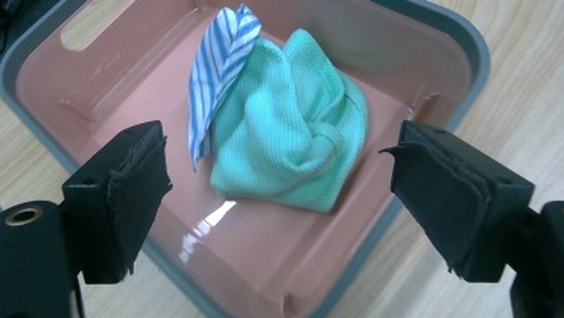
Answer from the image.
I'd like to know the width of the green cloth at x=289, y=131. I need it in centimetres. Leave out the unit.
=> 10.2
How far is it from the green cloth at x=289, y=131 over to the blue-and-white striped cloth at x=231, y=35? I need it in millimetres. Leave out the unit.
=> 78
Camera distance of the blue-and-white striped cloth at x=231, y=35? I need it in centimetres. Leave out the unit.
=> 23.0
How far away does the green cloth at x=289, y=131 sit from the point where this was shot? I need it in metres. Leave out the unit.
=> 0.220
